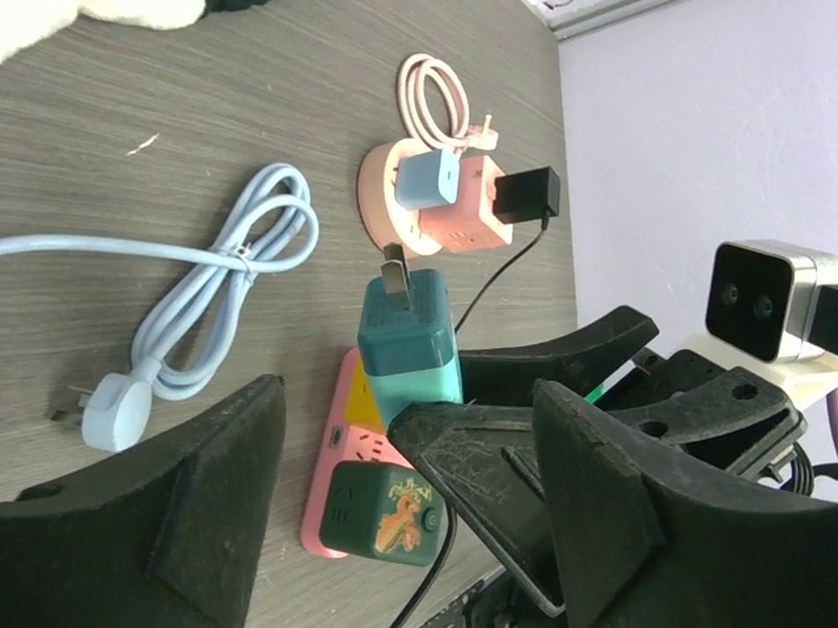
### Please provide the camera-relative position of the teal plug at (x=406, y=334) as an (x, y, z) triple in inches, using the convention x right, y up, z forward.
(-0.1, -0.2, 6.3)

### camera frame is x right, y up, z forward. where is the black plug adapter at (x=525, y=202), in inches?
(3.5, 3.7, 18.0)

